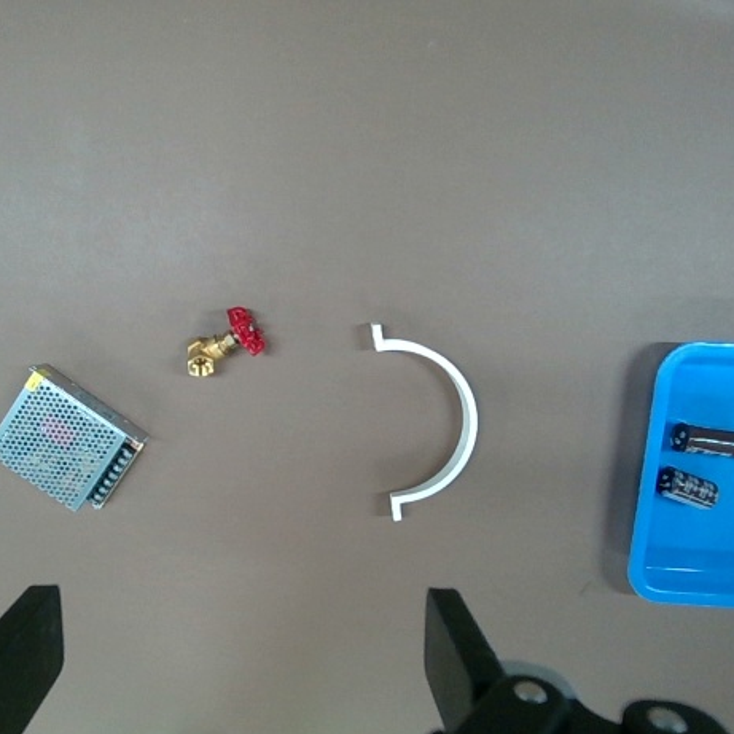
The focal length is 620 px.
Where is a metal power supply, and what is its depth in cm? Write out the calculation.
Pixel: (59, 438)
Edge pixels: (13, 406), (120, 478)
Size in pixels = √((120 - 13)² + (478 - 406)²) = 129 px
Physical size ≈ 12.5 cm
Distance = focal length × physical size / size in pixels = 620 × 12.5 / 129 = 60.1 cm
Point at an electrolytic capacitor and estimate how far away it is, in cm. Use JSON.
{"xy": [682, 486], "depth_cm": 59.6}
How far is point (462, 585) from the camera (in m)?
0.653
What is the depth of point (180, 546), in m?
0.656
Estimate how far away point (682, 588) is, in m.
0.622
